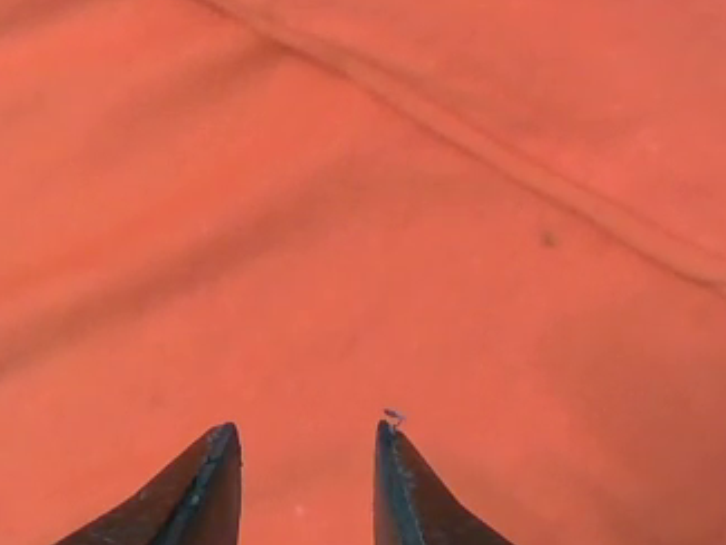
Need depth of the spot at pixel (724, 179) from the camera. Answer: approximately 208 millimetres
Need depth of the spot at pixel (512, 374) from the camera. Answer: approximately 226 millimetres
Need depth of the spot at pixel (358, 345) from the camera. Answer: approximately 239 millimetres
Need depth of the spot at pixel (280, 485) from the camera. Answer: approximately 248 millimetres
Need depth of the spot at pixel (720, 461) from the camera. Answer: approximately 210 millimetres
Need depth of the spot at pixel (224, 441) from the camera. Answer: approximately 136 millimetres
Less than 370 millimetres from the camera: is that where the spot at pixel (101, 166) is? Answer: yes
